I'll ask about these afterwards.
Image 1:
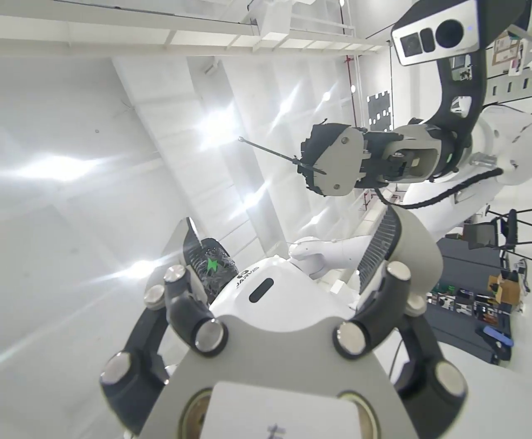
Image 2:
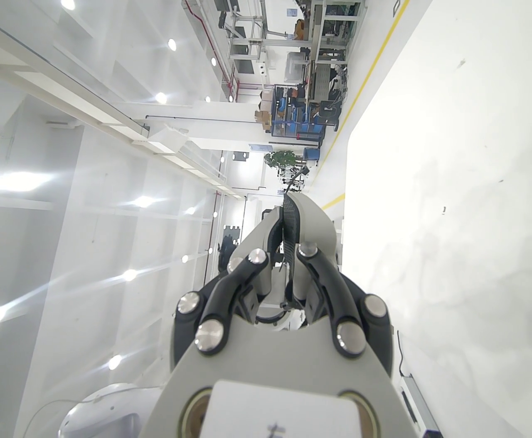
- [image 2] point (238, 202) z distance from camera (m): 8.40
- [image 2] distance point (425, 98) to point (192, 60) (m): 7.90
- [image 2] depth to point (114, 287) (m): 4.61
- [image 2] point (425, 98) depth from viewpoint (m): 0.32
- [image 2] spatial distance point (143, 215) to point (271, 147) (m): 4.20
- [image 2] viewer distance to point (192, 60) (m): 6.01
